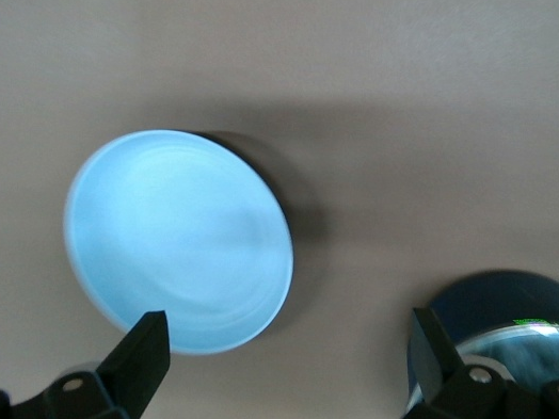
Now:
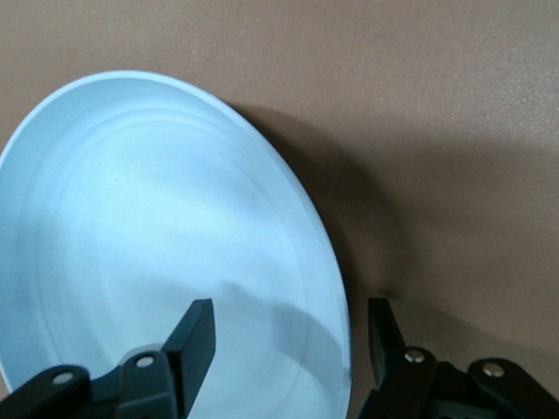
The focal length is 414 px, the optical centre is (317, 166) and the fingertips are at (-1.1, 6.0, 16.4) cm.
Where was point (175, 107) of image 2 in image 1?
[178, 142]
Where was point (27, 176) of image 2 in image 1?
[87, 211]
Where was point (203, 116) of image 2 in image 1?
[197, 145]
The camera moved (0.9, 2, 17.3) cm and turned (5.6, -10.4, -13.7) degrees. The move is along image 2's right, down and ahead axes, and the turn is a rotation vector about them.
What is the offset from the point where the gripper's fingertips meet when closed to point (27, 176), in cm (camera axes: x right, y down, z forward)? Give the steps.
In image 1: (87, 211)
Lens distortion: small
Without the rotation = (87, 211) rotated by (-5.6, 10.4, 13.7) degrees = (167, 203)
Parallax in x = 167 - 27 = 140 px
Pixels from centre = 167 - 317 = -150 px
Depth = (focal length × move right - pixels from centre × move ahead) / parallax = (414 × 0.9 - (-150) × 17.3) / 140 = (372.6 - (-2595)) / 140 = 2967.6 / 140 = 21.2 cm
Right of the camera ≈ -15.0 cm
Down from the camera ≈ 0.5 cm
Offset = (right, down, depth) - fingertips = (-15.0, 0.5, 21.2) - (-1.1, 6.0, 16.4) = (-13.9, -5.5, 4.8) cm
If I closed now, would that point be between the fingertips? no
